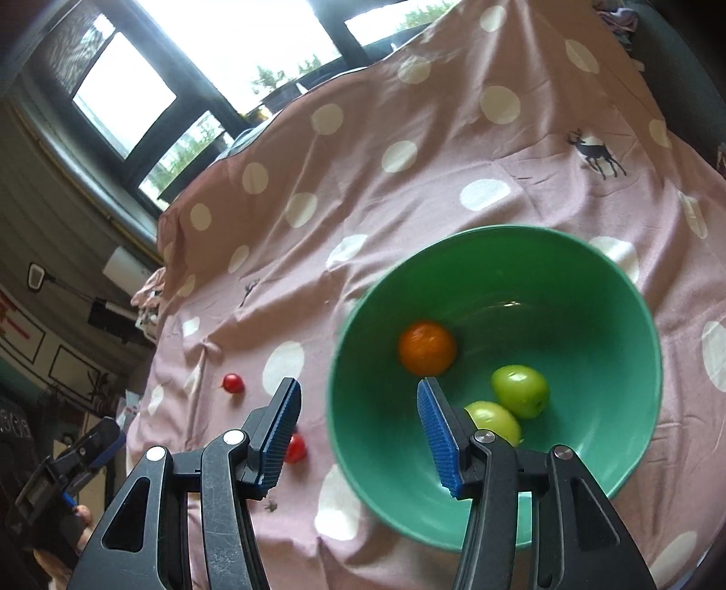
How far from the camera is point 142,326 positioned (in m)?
0.708

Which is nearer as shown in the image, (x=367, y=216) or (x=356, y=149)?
(x=367, y=216)

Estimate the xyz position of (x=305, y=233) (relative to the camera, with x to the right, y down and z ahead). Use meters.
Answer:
(-0.096, -0.133, 0.456)

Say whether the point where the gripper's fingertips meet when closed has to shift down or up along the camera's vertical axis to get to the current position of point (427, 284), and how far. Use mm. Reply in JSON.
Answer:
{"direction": "up", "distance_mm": 58}

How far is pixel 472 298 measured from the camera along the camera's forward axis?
22.0cm

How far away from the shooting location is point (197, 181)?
0.546 metres

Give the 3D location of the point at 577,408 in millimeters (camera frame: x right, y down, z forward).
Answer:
(153, 68, 146)

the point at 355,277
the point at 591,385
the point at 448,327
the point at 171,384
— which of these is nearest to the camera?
the point at 591,385

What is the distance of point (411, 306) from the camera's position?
0.221 meters

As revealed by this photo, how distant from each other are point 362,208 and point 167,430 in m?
0.514

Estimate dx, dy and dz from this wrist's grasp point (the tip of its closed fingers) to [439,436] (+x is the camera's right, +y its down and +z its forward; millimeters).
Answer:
(25, 5, -45)

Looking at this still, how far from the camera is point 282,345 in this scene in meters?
0.349

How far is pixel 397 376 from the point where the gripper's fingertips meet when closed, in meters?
0.099

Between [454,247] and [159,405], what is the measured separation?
57.2 centimetres

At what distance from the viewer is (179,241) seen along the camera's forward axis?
612 millimetres

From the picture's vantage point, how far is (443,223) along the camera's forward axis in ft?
1.035

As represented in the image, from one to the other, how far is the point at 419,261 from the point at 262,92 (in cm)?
126.3

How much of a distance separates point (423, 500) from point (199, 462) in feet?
0.476

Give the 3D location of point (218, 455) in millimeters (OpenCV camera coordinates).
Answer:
(-40, 40, 64)

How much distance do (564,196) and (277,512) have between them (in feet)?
1.538

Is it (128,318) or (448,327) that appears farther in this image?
(128,318)

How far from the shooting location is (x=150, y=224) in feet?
3.594

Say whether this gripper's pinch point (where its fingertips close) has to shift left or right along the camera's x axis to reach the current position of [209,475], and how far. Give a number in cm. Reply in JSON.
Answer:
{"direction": "left", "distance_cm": 4.1}

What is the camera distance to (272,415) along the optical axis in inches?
3.42

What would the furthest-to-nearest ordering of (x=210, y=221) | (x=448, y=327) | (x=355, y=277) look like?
(x=210, y=221)
(x=355, y=277)
(x=448, y=327)

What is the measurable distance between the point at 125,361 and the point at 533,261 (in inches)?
99.47

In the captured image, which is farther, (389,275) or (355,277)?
(355,277)
